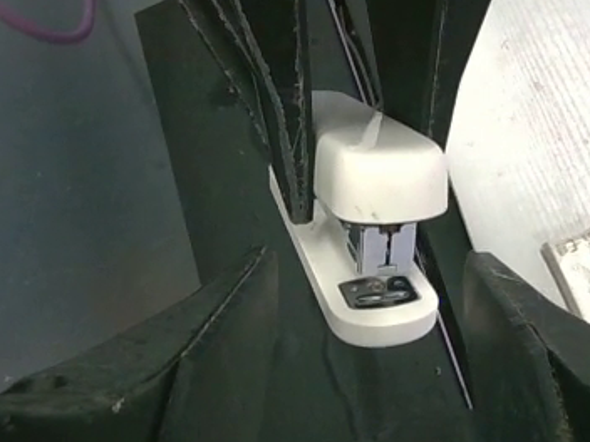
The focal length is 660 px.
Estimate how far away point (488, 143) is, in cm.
39.0
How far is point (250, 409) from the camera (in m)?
0.12
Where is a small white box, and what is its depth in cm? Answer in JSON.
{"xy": [584, 265], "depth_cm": 34.6}
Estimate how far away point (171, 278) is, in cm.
41.8
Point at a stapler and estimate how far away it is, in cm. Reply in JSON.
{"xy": [379, 173], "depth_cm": 15.0}
